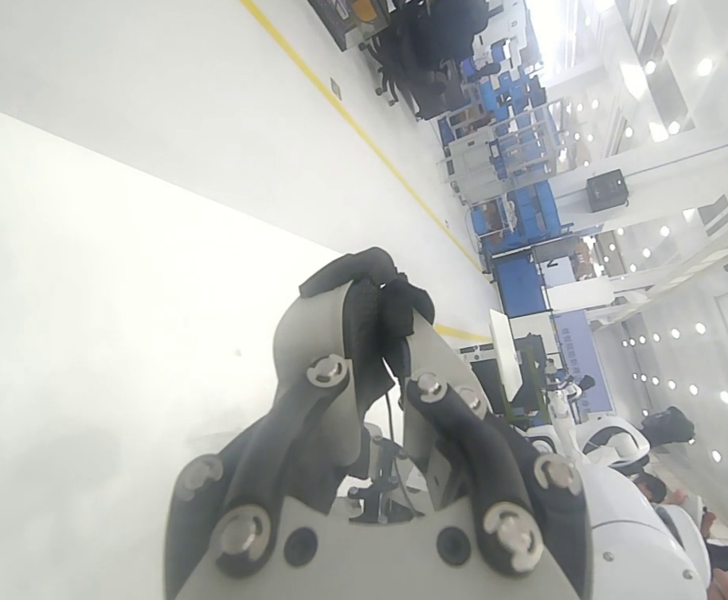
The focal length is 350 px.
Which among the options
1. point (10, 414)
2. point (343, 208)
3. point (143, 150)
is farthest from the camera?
point (343, 208)

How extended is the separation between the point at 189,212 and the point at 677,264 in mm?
8956

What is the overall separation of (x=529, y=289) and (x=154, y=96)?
634.7cm

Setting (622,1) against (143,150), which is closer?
(143,150)

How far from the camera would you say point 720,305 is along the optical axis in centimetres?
638.9

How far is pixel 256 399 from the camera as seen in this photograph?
0.426m

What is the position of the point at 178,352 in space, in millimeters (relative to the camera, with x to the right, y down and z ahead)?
(-177, 51, 357)

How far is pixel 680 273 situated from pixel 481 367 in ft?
22.926

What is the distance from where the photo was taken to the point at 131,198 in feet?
1.166

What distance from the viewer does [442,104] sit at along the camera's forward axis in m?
4.400

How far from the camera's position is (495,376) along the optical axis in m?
2.407

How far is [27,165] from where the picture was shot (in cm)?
28.8

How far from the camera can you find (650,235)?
6923 millimetres

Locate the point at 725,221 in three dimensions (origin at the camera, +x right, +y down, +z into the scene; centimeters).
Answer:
(656.2, -142.1, 596.1)

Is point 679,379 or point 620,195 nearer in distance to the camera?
point 620,195

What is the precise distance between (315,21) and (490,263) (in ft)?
16.491

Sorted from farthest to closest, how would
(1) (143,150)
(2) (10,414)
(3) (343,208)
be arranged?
1. (3) (343,208)
2. (1) (143,150)
3. (2) (10,414)

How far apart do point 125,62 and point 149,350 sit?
133.6 centimetres

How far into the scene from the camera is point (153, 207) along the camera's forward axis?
1.224 ft

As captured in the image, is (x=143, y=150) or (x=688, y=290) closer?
(x=143, y=150)

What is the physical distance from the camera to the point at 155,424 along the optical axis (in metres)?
0.323

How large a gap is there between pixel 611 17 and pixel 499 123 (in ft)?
9.937

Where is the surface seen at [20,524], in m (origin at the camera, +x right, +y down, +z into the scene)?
(-0.213, 0.140, 0.239)
